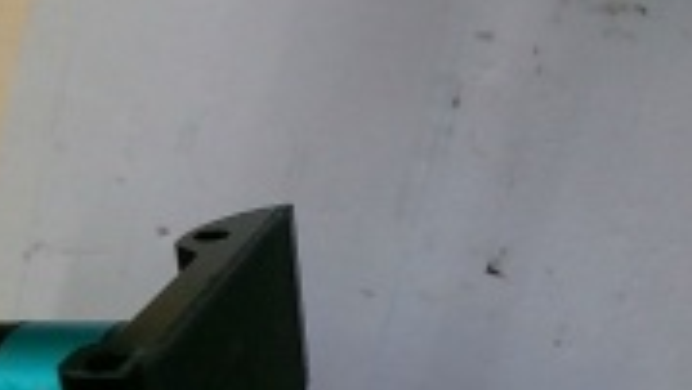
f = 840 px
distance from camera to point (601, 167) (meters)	0.351
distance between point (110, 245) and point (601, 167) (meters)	0.229
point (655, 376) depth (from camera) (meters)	0.341
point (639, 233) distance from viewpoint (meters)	0.345
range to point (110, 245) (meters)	0.421
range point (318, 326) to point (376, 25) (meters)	0.138
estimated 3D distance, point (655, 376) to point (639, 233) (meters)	0.063
